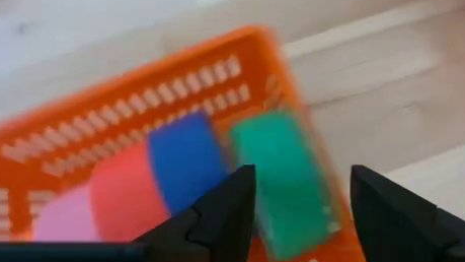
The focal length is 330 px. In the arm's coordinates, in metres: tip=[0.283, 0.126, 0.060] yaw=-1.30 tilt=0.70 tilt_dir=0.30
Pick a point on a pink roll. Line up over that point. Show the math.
Pink roll: pixel (56, 226)
Spot straight below the gripper: (300, 185)
Offset right in the picture: about -0.088 m
Offset up in the picture: about -0.014 m
Picture right, in the arm's axes = (cos(yaw), sin(yaw)) = (cos(-1.30), sin(-1.30)) = (0.267, -0.964)
Picture up, in the arm's axes = (-sin(yaw), cos(yaw)) = (0.964, 0.267)
Move = offset right * picture right + offset up * picture up = -0.088 * (0.267, -0.964) + (-0.014) * (0.964, 0.267) = (-0.037, 0.081) m
New position = tip + move = (0.283, 0.126) + (-0.037, 0.081) = (0.246, 0.207) m
Length of the move = sqrt((-0.037)^2 + 0.081^2) = 0.089 m
Lined up to begin with (within 0.02 m)? 0.089 >= 0.02, so no
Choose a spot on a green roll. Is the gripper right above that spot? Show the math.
Green roll: pixel (280, 153)
Spot straight below the gripper: (300, 185)
Offset right in the picture: about -0.007 m
Offset up in the picture: about 0.012 m
Picture right, in the arm's axes = (cos(yaw), sin(yaw)) = (cos(-1.30), sin(-1.30)) = (0.267, -0.964)
Picture up, in the arm's axes = (-sin(yaw), cos(yaw)) = (0.964, 0.267)
Move = offset right * picture right + offset up * picture up = -0.007 * (0.267, -0.964) + 0.012 * (0.964, 0.267) = (0.010, 0.010) m
New position = tip + move = (0.283, 0.126) + (0.010, 0.010) = (0.293, 0.136) m
Length of the move = sqrt(0.010^2 + 0.010^2) = 0.014 m
Lined up (within 0.02 m)? 0.014 < 0.02, so yes
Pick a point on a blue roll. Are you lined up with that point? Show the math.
Blue roll: pixel (186, 153)
Spot straight below the gripper: (300, 185)
Offset right in the picture: about -0.042 m
Offset up in the picture: about 0.012 m
Picture right, in the arm's axes = (cos(yaw), sin(yaw)) = (cos(-1.30), sin(-1.30)) = (0.267, -0.964)
Picture up, in the arm's axes = (-sin(yaw), cos(yaw)) = (0.964, 0.267)
Move = offset right * picture right + offset up * picture up = -0.042 * (0.267, -0.964) + 0.012 * (0.964, 0.267) = (0.000, 0.044) m
New position = tip + move = (0.283, 0.126) + (0.000, 0.044) = (0.283, 0.170) m
Length of the move = sqrt(0.000^2 + 0.044^2) = 0.044 m
Lined up (within 0.02 m)? 0.044 >= 0.02, so no
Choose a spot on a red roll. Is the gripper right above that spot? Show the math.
Red roll: pixel (127, 196)
Spot straight below the gripper: (300, 185)
Offset right in the picture: about -0.061 m
Offset up in the picture: about -0.004 m
Picture right, in the arm's axes = (cos(yaw), sin(yaw)) = (cos(-1.30), sin(-1.30)) = (0.267, -0.964)
Picture up, in the arm's axes = (-sin(yaw), cos(yaw)) = (0.964, 0.267)
Move = offset right * picture right + offset up * picture up = -0.061 * (0.267, -0.964) + (-0.004) * (0.964, 0.267) = (-0.020, 0.058) m
New position = tip + move = (0.283, 0.126) + (-0.020, 0.058) = (0.263, 0.184) m
Length of the move = sqrt((-0.020)^2 + 0.058^2) = 0.061 m
Lined up (within 0.02 m)? 0.061 >= 0.02, so no
